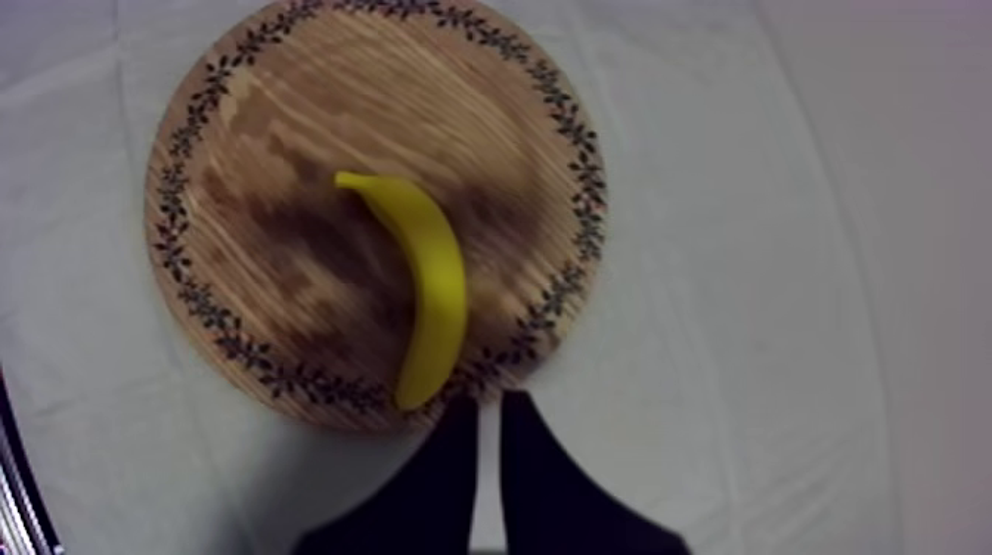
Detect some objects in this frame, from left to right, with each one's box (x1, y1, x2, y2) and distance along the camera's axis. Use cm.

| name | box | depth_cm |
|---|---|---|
| round wooden board | [146, 0, 607, 431] | 33.1 |
| yellow banana | [335, 173, 468, 410] | 32.5 |

